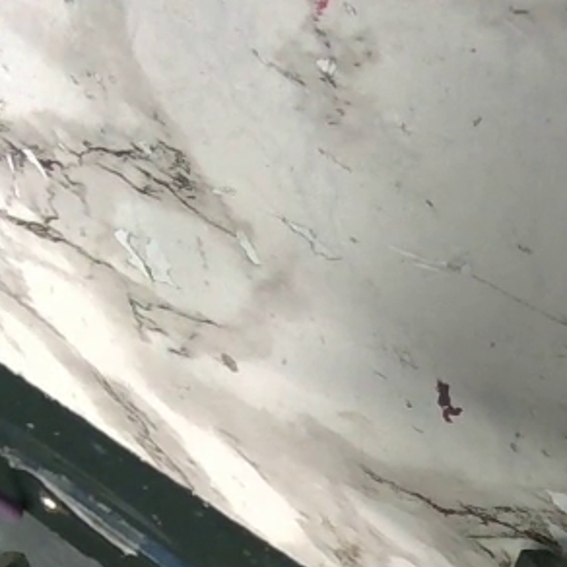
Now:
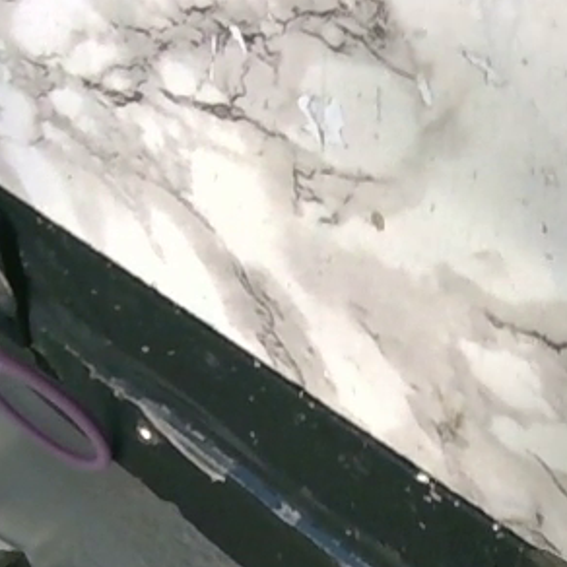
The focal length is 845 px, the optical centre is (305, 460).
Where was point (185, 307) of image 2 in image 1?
[57, 399]
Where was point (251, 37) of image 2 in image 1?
[48, 164]
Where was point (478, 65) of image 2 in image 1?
[302, 234]
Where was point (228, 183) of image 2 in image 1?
[65, 298]
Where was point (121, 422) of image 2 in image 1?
[24, 488]
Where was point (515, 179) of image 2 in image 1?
[367, 352]
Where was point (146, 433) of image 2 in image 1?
[50, 503]
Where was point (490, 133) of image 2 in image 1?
[330, 302]
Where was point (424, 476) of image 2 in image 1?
out of view
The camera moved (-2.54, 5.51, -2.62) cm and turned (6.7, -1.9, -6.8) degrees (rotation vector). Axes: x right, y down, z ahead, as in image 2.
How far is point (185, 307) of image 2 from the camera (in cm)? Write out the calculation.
Match in image 1: (57, 399)
Lens distortion: small
With the camera's turn undone = (57, 399) rotated by (-6.7, 1.9, 6.8) degrees = (91, 471)
Shift in y = 471 − 307 = 164 px
Pixels from centre = 471 − 460 = 11 px
Depth = (focal length × move down − pixels from centre × move ahead) ÷ shift = (845 × 5.51 − 11 × (-2.62)) ÷ 164 = (4655.95 − (-28.82)) ÷ 164 = 4684.77 ÷ 164 = 28.6 cm
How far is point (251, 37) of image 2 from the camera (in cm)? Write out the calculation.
Match in image 1: (48, 164)
Lens distortion: small
With the camera's turn undone = (48, 164) rotated by (-6.7, 1.9, 6.8) degrees = (116, 248)
Shift in y = 248 − 37 = 211 px
Pixels from centre = 248 − 460 = -212 px
Depth = (focal length × move down − pixels from centre × move ahead) ÷ shift = (845 × 5.51 − (-212) × (-2.62)) ÷ 211 = (4655.95 − 555.44) ÷ 211 = 4100.51 ÷ 211 = 19.4 cm
